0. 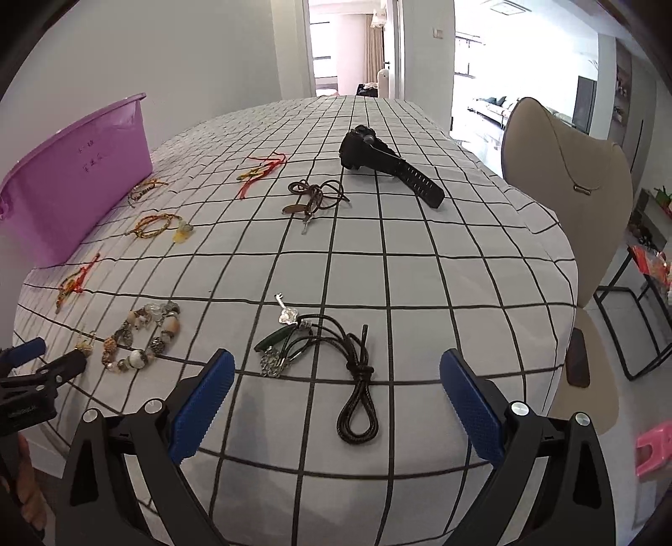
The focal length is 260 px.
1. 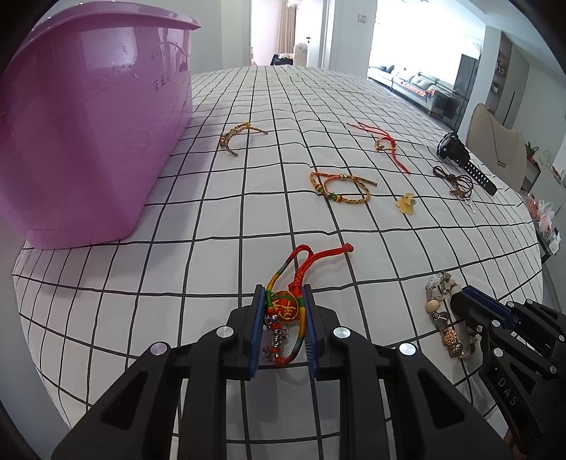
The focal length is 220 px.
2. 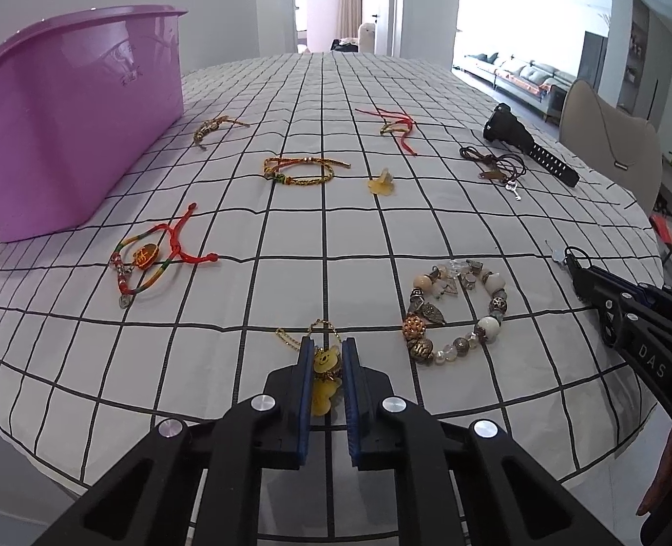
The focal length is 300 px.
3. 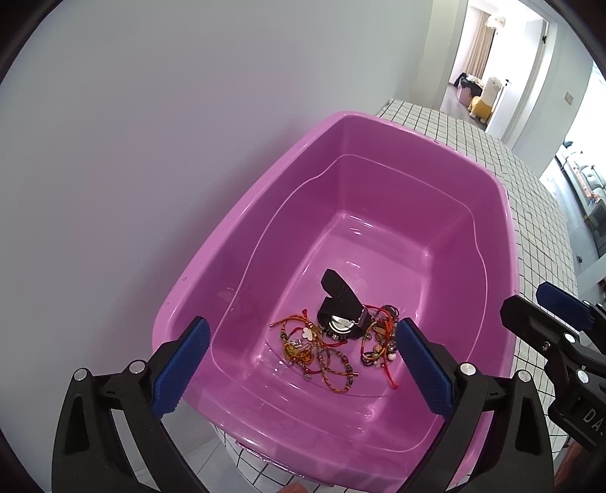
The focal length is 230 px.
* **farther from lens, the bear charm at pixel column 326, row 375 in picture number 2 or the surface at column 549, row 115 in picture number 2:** surface at column 549, row 115 in picture number 2
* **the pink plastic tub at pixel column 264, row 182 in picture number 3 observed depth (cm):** 18.8
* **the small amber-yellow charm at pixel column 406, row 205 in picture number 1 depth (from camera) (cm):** 19.3
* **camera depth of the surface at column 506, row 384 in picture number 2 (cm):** 11.7
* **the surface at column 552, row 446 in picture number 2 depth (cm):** 9.2
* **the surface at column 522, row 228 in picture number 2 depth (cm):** 19.6
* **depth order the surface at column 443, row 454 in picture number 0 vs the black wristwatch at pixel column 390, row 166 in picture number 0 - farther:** black wristwatch at pixel column 390, row 166 in picture number 0
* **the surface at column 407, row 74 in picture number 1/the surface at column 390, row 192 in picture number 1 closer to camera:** surface at column 390, row 192 in picture number 1
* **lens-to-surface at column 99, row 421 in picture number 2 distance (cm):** 9.5
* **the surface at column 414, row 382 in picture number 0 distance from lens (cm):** 11.7
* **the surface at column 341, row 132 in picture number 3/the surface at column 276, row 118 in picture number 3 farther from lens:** surface at column 341, row 132 in picture number 3
